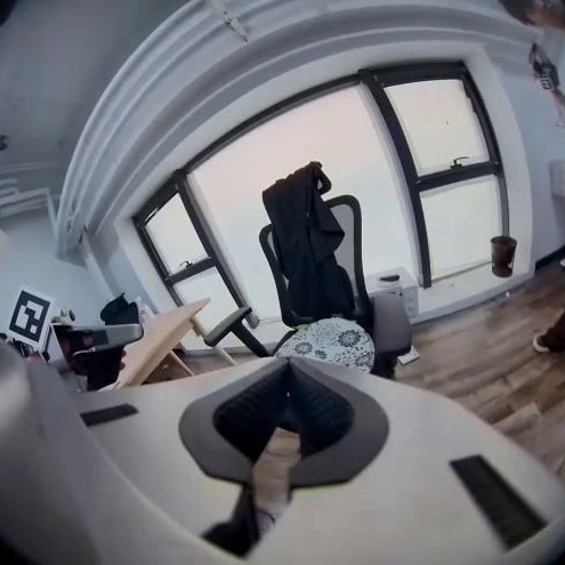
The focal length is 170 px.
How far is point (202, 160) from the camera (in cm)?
124.2
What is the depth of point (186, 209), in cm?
137.9
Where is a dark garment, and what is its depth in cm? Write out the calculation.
Location: (306, 236)
Endpoints: (275, 253), (344, 236)
Span in the image = sqrt((344 - 275)**2 + (253 - 236)**2) = 71 px
Real span ~ 32.5 cm
Distance from the camera = focal length * real span / span in the image = 170 * 32.5 / 71 = 77.8 cm
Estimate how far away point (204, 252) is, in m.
1.609
